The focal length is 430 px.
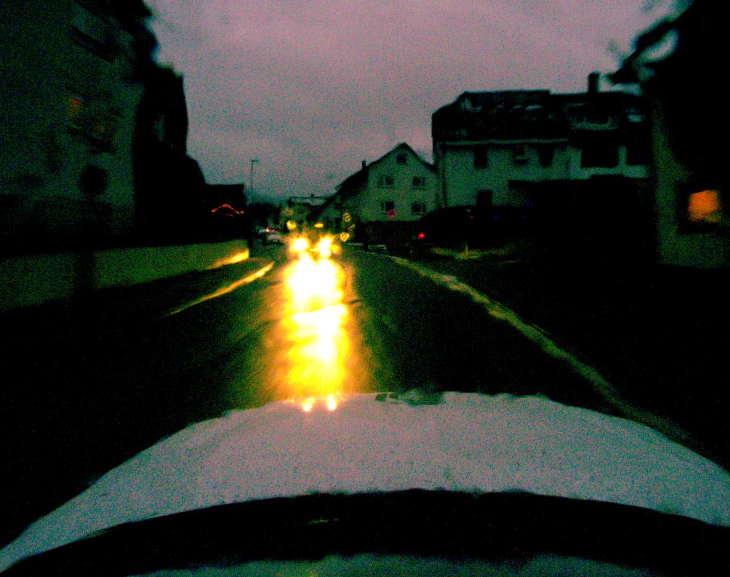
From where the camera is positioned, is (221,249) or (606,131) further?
(606,131)

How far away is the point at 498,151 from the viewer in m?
24.9

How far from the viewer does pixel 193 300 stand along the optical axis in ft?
33.4

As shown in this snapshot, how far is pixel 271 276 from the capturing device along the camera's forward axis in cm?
1572

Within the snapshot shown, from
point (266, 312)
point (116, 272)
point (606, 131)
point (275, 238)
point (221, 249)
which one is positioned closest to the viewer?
point (266, 312)

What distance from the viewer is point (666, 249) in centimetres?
1085

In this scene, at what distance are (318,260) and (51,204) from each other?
591 inches

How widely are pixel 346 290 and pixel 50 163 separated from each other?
925 centimetres

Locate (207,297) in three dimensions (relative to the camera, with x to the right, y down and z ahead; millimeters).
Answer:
(-3740, 181, 10864)

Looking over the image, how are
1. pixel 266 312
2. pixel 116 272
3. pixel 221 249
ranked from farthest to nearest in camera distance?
pixel 221 249 → pixel 116 272 → pixel 266 312

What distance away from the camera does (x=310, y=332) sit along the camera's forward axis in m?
6.91

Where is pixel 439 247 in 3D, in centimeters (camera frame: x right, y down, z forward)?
(418, -228, 2378)

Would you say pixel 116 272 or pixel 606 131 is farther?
pixel 606 131

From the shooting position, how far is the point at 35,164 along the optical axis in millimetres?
12281

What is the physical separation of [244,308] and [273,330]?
2.34 metres

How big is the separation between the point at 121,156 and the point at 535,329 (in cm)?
1481

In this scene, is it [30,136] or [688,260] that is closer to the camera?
[688,260]

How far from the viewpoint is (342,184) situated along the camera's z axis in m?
55.7

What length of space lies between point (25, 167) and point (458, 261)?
1443 centimetres

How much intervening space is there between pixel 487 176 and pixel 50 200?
821 inches

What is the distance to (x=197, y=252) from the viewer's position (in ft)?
53.9

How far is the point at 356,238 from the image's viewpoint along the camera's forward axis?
48.5 meters

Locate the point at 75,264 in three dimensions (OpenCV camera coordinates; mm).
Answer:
(-6308, -573, 10112)
